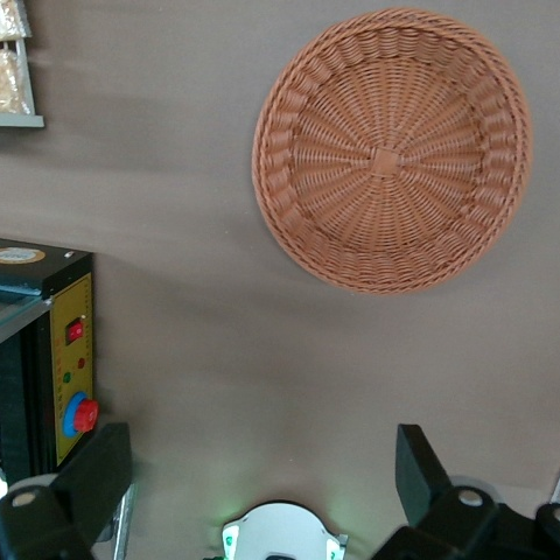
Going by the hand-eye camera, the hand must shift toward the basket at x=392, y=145 up.
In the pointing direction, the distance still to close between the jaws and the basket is fifteen inches.
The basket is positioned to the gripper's right.
